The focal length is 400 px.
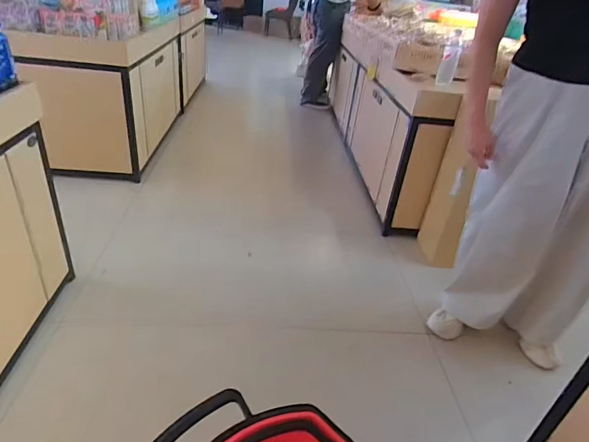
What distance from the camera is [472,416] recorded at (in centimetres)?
106.2

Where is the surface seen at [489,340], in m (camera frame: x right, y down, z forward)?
(0.632, 0.387, 1.289)

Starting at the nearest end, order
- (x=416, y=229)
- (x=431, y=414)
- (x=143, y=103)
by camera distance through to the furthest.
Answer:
(x=431, y=414) → (x=416, y=229) → (x=143, y=103)

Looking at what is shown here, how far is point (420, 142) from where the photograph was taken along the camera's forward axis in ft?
5.076

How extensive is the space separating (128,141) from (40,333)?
0.975 meters

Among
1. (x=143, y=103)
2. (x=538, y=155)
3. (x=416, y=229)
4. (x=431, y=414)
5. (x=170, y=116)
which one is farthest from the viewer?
(x=170, y=116)

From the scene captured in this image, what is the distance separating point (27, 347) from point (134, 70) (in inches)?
49.03

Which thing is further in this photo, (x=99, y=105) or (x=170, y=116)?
(x=170, y=116)

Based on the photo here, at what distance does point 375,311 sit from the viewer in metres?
1.471

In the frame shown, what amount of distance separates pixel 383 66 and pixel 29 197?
1.538m

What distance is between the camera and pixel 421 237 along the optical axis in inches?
65.89

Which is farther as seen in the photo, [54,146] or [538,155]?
[54,146]

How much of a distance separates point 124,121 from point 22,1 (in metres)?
0.562

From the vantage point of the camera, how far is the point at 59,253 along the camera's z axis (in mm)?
1241

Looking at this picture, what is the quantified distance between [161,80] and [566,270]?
2.093 m

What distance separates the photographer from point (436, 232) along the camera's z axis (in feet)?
5.287

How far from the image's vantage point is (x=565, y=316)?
1165mm

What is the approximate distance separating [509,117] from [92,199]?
1.542 meters

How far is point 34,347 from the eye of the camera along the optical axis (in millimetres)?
1077

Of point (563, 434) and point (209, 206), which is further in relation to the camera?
point (209, 206)

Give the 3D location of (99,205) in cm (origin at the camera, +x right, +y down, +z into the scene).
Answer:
(-82.0, -6.5, 167.2)

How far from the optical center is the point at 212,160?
7.447 feet

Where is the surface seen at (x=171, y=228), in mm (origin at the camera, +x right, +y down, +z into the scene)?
(-561, 36, 1813)
